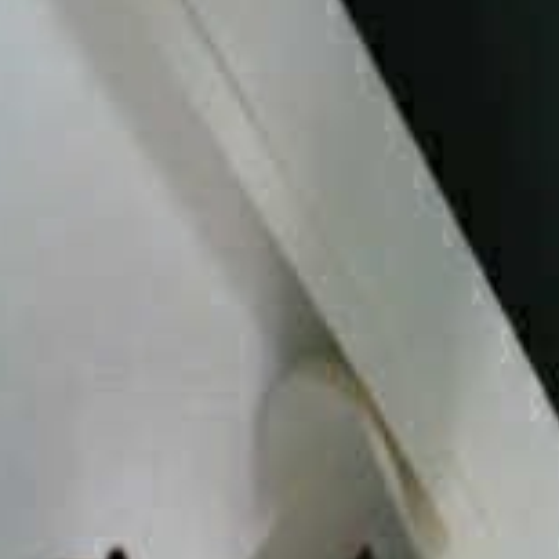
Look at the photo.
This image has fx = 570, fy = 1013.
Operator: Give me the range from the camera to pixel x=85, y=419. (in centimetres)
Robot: 13.9
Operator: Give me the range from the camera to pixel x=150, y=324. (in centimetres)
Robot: 13.7
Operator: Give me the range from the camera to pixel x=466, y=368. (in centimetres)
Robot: 11.7
